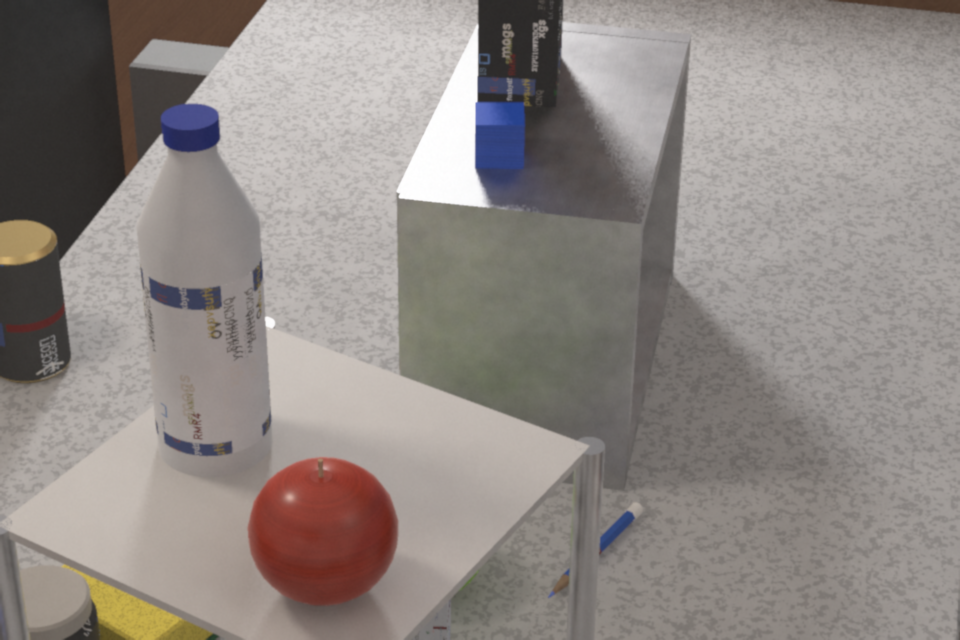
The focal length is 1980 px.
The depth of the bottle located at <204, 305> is 1.06 m.
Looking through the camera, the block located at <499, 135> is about 1.44 m away.
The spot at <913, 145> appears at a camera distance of 2.00 m.
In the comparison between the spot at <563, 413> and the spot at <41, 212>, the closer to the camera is the spot at <563, 413>.
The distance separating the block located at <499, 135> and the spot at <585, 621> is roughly 0.40 m.
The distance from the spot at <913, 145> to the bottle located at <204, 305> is 1.12 m.
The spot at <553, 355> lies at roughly 1.47 m from the camera.
